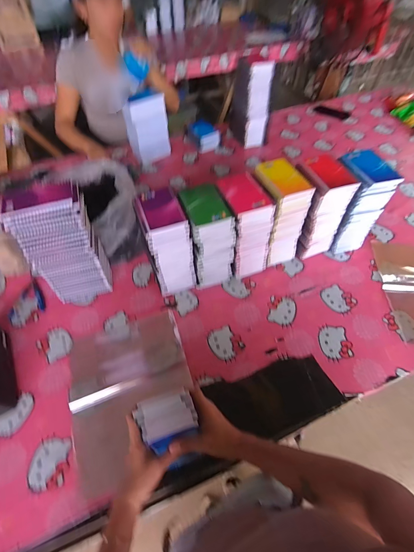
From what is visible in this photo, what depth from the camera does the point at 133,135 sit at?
105.0 centimetres

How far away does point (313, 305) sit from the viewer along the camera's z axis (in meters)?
0.714

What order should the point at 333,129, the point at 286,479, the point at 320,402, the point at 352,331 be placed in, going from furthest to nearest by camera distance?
the point at 333,129, the point at 352,331, the point at 320,402, the point at 286,479

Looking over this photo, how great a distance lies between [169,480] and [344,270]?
2.176 feet

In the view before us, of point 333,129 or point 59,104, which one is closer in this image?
point 59,104

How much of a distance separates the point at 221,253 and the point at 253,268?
0.140m

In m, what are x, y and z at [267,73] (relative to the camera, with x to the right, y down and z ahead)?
(0.216, -0.723, 0.984)

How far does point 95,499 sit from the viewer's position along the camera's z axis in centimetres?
48.3

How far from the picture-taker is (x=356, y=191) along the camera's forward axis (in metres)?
0.634

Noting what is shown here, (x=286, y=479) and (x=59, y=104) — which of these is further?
(x=59, y=104)

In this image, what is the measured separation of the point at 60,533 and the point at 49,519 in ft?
0.094

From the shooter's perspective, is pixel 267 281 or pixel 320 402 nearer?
pixel 320 402

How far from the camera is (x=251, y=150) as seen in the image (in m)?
1.181

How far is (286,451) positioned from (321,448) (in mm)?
1123

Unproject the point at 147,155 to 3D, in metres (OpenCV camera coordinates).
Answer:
(-0.243, -0.489, 1.115)

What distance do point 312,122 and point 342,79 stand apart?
1.048 m

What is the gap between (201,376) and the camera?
61.1 cm

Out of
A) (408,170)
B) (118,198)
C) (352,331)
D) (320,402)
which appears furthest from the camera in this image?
(408,170)

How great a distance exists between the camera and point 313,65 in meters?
2.009

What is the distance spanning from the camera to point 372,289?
2.408ft

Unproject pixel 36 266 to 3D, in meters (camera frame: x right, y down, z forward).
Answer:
(-0.384, -0.020, 0.618)

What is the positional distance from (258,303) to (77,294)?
18.60 inches

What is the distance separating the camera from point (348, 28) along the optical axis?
1585 millimetres
